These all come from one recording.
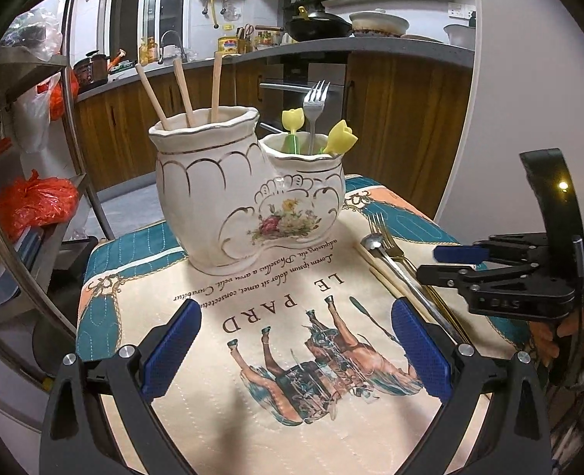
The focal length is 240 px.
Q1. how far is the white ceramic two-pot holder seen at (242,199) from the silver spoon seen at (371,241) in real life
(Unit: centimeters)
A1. 15.0 cm

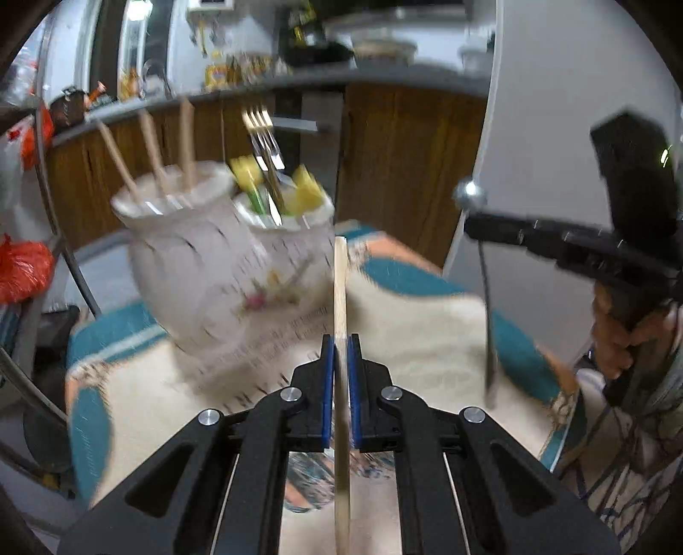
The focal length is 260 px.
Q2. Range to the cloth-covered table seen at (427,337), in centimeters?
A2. 23.0 cm

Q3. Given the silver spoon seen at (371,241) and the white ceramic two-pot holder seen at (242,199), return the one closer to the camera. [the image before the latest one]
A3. The white ceramic two-pot holder

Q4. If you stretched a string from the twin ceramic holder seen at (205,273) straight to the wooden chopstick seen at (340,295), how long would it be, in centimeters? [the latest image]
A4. 8.4 cm

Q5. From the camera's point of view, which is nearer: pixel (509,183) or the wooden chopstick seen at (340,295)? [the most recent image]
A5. The wooden chopstick seen at (340,295)

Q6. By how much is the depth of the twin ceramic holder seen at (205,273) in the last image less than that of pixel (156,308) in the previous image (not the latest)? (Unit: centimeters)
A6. 2.5 cm

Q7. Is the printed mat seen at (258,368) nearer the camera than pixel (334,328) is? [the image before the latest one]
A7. Yes

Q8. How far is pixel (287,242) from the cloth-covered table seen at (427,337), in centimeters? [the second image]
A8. 15.1 cm

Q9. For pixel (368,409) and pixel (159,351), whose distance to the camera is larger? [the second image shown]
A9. Pixel (159,351)

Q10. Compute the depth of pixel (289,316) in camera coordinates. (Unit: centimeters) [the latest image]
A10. 23.8 cm

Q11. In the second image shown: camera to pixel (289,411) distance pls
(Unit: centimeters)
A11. 7.3 cm

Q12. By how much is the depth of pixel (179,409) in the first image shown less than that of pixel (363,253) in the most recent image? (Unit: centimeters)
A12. 21.9 cm

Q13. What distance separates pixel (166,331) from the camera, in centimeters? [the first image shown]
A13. 8.1 cm

